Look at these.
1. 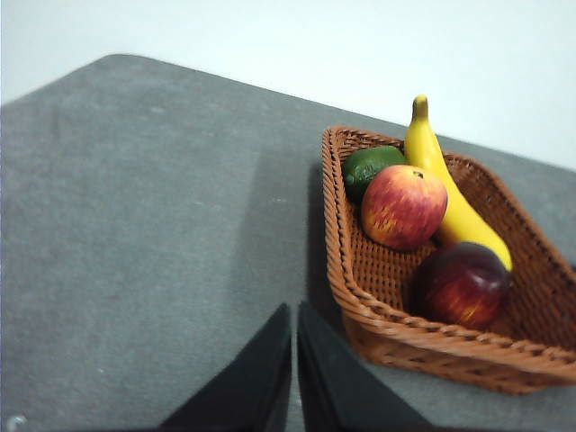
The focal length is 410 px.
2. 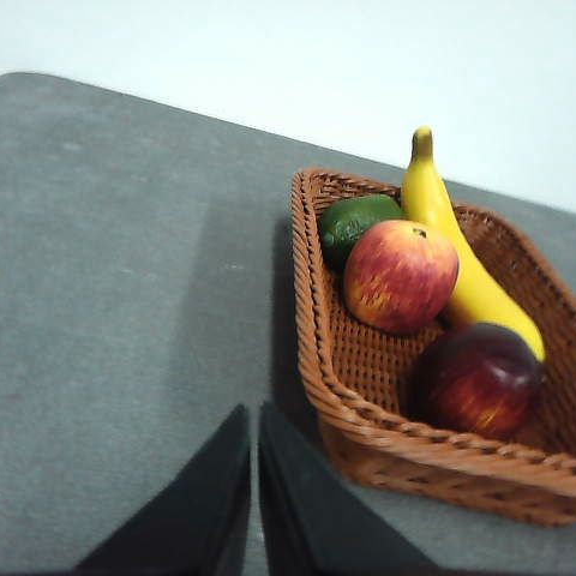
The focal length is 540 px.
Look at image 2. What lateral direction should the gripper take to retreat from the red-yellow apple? left
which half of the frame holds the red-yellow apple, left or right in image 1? right
